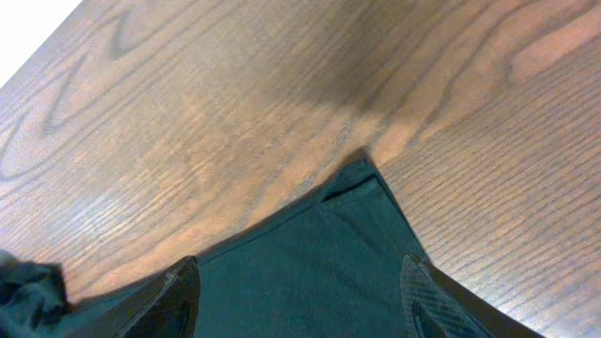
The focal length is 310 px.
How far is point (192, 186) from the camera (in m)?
0.282
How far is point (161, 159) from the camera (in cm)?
29.6
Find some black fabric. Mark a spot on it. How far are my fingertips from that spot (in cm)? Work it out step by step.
Where the fingertips would meet: pixel (297, 279), depth ≈ 9.5 cm
Black fabric: pixel (301, 278), depth ≈ 24.1 cm
Forward = object depth - fingertip depth = 24.1 - 9.5 = 14.6 cm
Right of the fingertips ≈ 0.4 cm
Down from the fingertips ≈ 5.3 cm
Distance = √(forward² + right² + down²) = √(14.6² + 0.4² + 5.3²) = 15.5 cm
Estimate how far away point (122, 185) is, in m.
0.312
